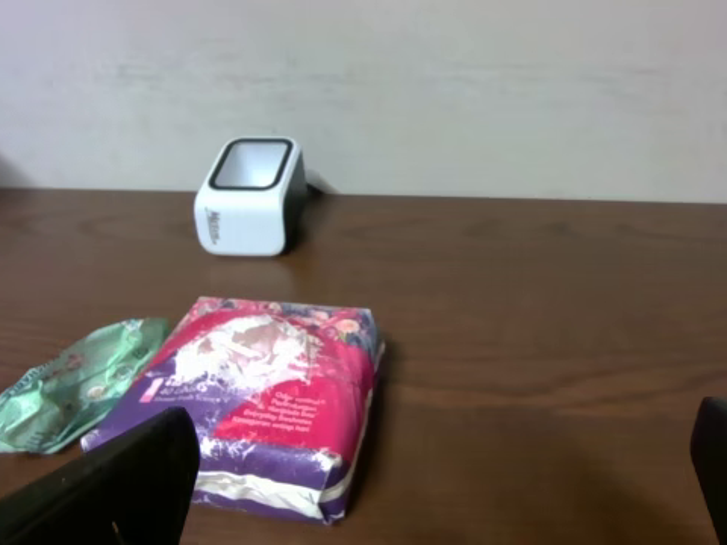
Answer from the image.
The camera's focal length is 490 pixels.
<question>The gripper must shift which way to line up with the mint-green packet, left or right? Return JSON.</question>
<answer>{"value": "left"}</answer>
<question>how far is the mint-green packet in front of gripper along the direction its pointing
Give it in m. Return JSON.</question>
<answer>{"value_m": 0.160}</answer>
